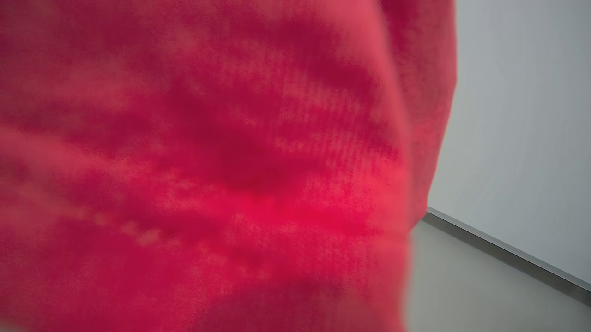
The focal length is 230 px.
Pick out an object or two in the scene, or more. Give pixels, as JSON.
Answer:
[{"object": "red garment", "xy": [208, 162]}]

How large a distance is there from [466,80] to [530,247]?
0.41 m

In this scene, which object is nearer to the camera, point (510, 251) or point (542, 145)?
point (542, 145)

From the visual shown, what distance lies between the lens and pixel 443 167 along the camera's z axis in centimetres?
53.4

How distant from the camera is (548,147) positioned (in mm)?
389

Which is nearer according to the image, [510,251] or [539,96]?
[539,96]

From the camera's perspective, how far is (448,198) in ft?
1.84

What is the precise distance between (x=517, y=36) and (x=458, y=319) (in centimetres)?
56.0

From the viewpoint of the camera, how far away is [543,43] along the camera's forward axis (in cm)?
33.5

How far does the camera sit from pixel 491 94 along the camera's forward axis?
1.358 feet

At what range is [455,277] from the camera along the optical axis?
543 millimetres

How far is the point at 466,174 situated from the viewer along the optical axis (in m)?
0.51

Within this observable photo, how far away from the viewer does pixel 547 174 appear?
0.41 meters

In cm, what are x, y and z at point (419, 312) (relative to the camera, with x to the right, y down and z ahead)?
(27.1, 32.2, 48.3)

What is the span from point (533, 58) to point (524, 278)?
525mm

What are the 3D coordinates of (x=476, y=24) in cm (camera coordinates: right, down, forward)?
(32.0, -24.9, 38.0)

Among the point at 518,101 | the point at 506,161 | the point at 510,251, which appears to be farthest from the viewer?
the point at 510,251

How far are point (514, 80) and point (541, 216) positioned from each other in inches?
11.43
